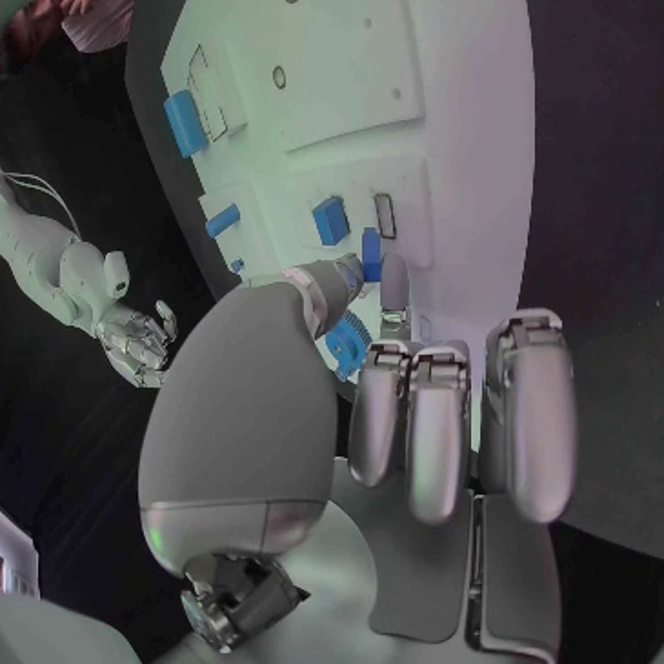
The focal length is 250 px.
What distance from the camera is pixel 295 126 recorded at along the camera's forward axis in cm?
13.8

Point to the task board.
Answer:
[432,30]

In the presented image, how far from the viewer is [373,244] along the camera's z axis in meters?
0.134

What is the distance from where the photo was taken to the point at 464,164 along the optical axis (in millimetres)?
97

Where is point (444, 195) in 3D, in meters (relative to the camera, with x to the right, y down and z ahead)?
(0.058, -0.057, 0.112)

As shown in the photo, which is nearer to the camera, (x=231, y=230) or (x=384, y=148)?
(x=384, y=148)

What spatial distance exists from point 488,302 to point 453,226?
0.043 m

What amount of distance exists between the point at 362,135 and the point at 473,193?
0.066 metres

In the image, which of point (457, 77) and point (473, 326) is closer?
point (457, 77)

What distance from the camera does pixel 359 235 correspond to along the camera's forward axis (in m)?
0.156

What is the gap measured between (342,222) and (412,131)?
0.210 ft

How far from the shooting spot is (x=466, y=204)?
0.107 m

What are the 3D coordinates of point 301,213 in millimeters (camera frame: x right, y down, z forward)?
(-25, -75, 185)

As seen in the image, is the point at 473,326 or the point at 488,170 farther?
the point at 473,326

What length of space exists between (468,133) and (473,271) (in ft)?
0.201

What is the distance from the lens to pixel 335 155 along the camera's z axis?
0.465ft

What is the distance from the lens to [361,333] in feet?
0.715

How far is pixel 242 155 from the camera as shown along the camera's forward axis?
20.5cm
